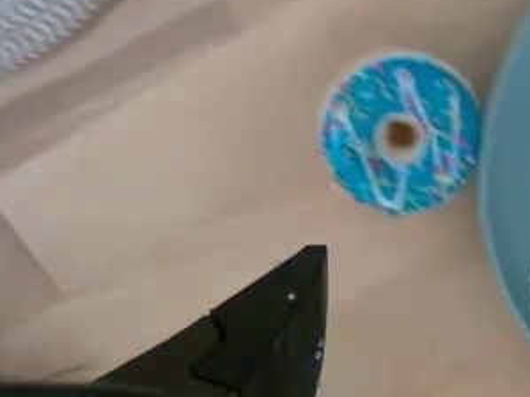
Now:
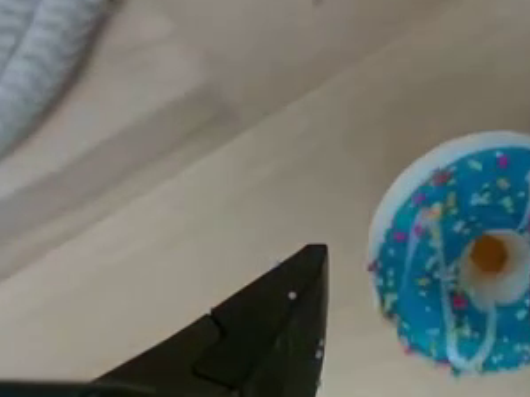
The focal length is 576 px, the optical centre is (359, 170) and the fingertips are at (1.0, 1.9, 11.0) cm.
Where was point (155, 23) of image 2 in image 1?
out of view
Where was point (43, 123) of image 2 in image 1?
[100, 17]
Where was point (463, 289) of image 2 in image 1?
[379, 157]
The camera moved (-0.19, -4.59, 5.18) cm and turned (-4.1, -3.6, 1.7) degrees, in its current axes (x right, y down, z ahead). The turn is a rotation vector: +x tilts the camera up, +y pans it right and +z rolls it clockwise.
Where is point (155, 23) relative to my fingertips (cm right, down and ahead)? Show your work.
Same point in image 1: out of view, so can't triangulate
Depth by eye ~ 11.5 cm
Right of the camera = (x - centre x) * depth / focal length = (155 - 359) * 11.5 / 576 = -4.1 cm
Down from the camera = (y - centre y) * depth / focal length = (23 - 170) * 11.5 / 576 = -2.9 cm
Offset = (right, down, depth) - fingertips = (-4.1, -2.9, 11.5) - (1.0, 1.9, 11.0) = (-5.1, -4.8, 0.5) cm
Between the fingers? no
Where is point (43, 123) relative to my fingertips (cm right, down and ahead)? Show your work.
Same point in image 1: (100, 17)
Lens distortion: small
Corrected for the turn = (100, 17) rotated by (4.1, 3.6, -1.7) degrees = (132, -16)
Parallax in y = -16 - 123 = -139 px
Pixels from centre = -16 - 170 = -186 px
Depth = (focal length * move down - pixels from centre * move ahead) / parallax = (576 * (-4.59) - (-186) * 5.18) / (-139) = (-2643.84 - (-963.48)) / (-139) = -1680.36 / (-139) = 12.1 cm
Right of the camera = (x - centre x) * depth / focal length = (43 - 359) * 12.1 / 576 = -6.6 cm
Down from the camera = (y - centre y) * depth / focal length = (123 - 170) * 12.1 / 576 = -1.0 cm
Offset = (right, down, depth) - fingertips = (-6.6, -1.0, 12.1) - (1.0, 1.9, 11.0) = (-7.6, -2.9, 1.1) cm
Between the fingers? no
